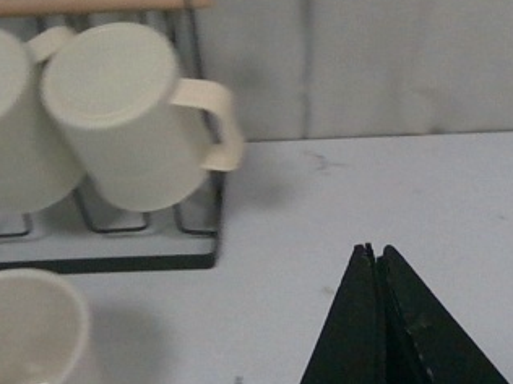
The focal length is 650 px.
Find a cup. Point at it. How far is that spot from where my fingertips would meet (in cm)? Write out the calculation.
Where the fingertips would meet: at (346, 258), depth: about 10.0 cm
Cup: at (120, 101), depth: about 33.2 cm
Forward = object depth - fingertip depth = 33.2 - 10.0 = 23.2 cm
Right of the fingertips: about -9.8 cm
Down from the fingertips: about -2.9 cm
Total distance = sqrt(forward^2 + right^2 + down^2) = sqrt(23.2^2 + (-9.8)^2 + (-2.9)^2) = 25.4 cm
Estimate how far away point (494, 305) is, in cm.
40.5
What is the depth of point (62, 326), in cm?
31.8
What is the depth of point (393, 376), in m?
0.084
